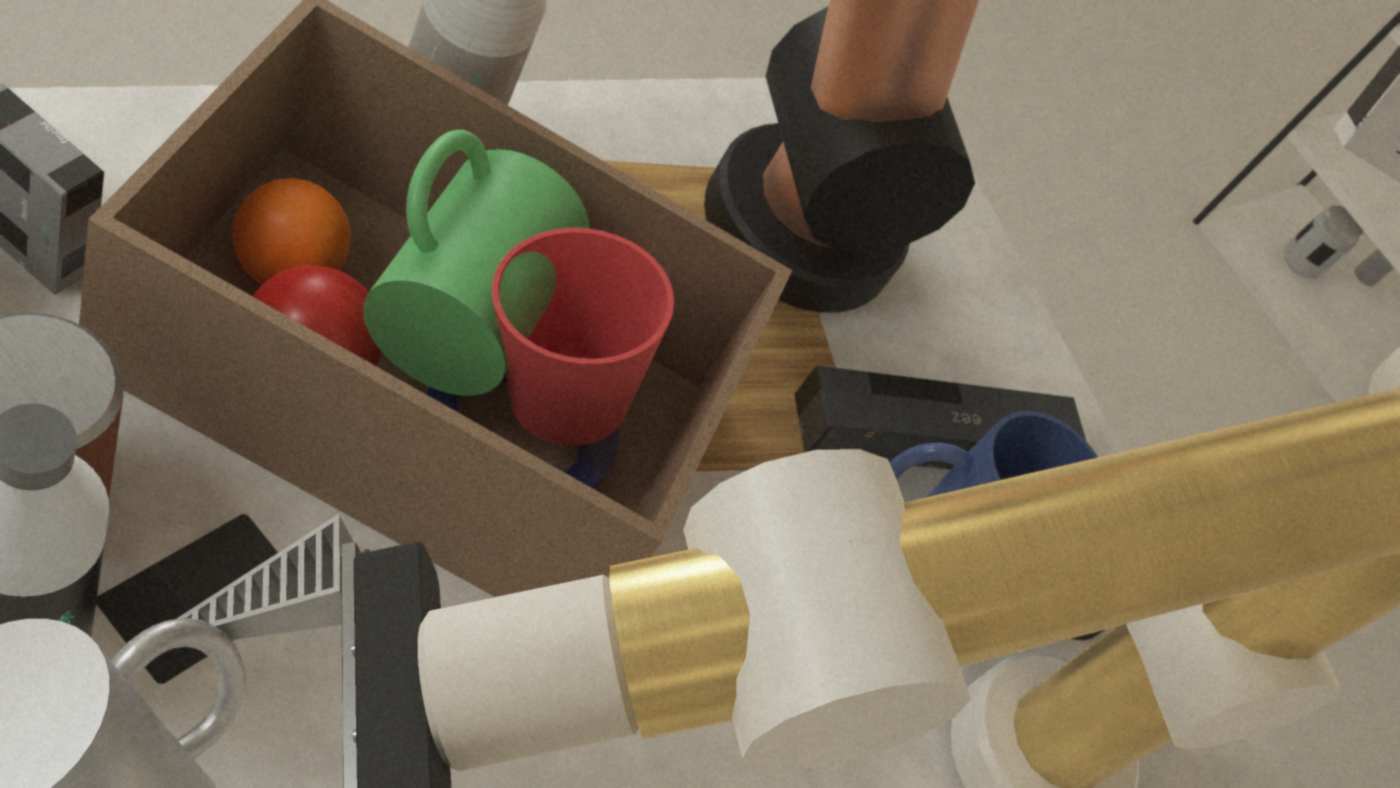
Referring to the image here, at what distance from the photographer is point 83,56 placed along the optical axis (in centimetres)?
186.2

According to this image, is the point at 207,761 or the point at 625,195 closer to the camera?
the point at 207,761

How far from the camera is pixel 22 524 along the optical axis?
1.899ft

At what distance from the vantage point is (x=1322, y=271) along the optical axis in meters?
2.50

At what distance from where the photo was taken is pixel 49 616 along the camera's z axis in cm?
62.7

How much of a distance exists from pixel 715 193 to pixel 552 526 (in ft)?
1.09

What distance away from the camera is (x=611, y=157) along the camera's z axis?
1.01 meters

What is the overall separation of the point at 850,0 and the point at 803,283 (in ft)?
0.66

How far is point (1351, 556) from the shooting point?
1.845 ft

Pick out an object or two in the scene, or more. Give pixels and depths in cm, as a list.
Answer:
- mug [97,710]: 48.9 cm

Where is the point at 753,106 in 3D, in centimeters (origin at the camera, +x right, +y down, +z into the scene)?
(3.8, -20.5, 108.9)

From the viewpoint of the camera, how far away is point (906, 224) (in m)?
0.95

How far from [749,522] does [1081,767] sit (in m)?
0.37

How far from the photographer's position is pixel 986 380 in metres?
1.03

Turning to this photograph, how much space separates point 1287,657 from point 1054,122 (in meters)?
1.94

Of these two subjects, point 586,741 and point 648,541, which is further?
point 648,541

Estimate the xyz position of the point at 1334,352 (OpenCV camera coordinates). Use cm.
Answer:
(101.3, -6.6, 244.0)

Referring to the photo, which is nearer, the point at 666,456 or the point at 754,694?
the point at 754,694
